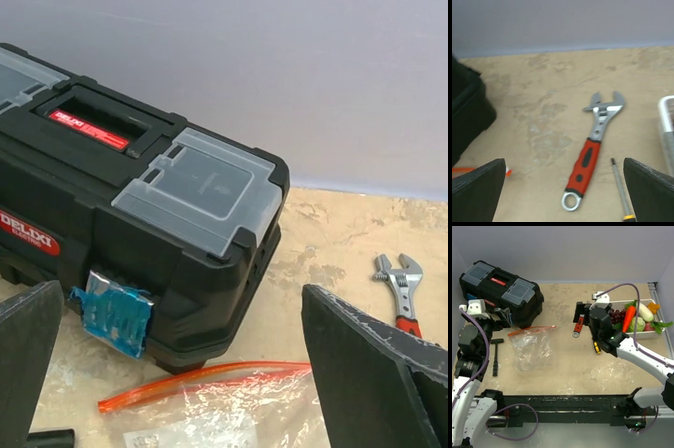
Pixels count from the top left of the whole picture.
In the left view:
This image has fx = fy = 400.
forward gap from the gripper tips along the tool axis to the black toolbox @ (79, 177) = 182 mm
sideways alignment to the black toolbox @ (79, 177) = left by 97 mm
